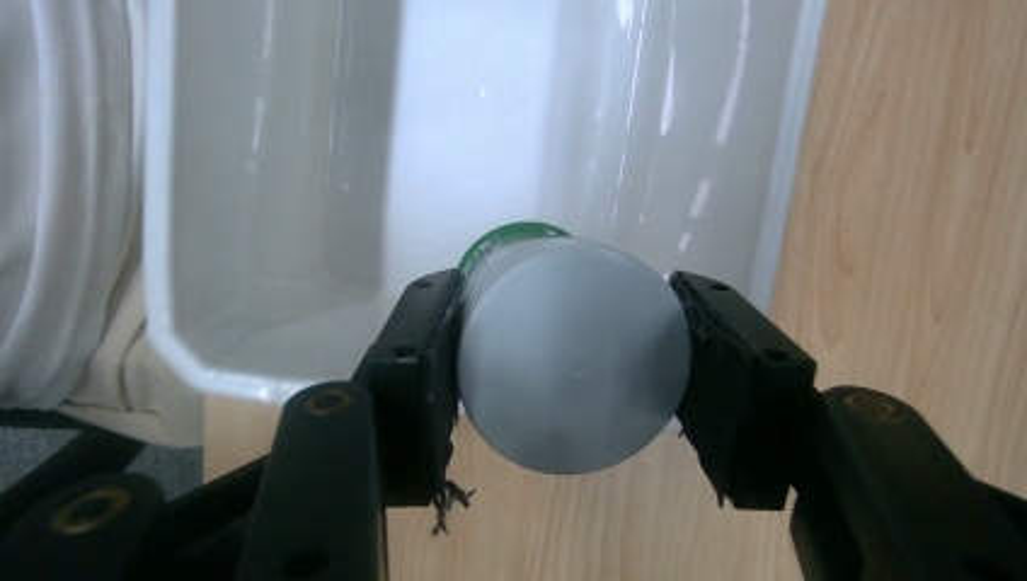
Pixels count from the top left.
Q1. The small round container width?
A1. ~3.9 centimetres

